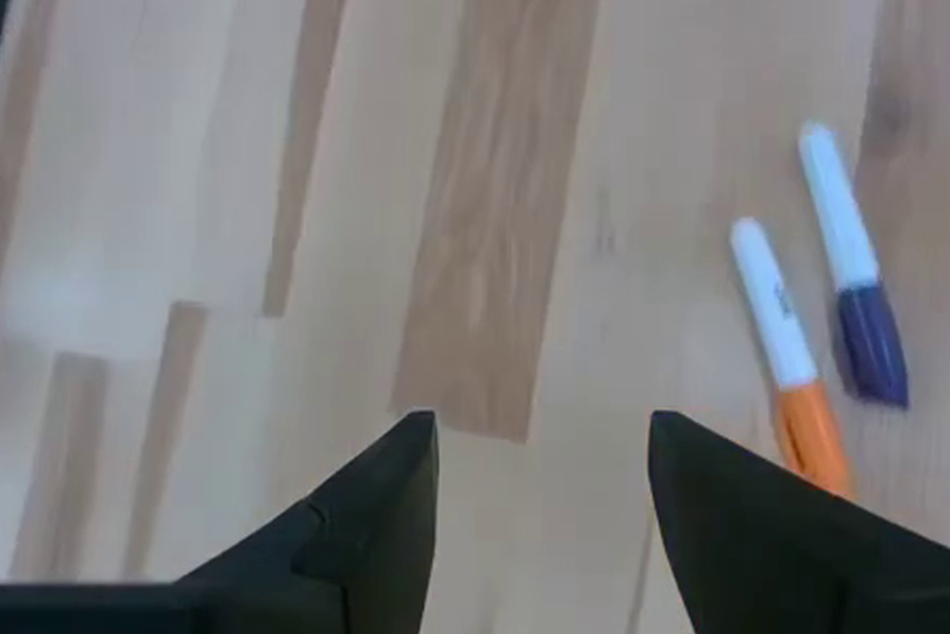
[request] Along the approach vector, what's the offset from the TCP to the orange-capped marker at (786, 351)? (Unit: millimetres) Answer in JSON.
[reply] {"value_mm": 88}
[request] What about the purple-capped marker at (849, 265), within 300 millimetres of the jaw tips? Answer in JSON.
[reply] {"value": true}
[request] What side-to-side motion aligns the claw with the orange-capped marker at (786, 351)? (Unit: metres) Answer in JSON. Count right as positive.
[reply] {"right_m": 0.079}
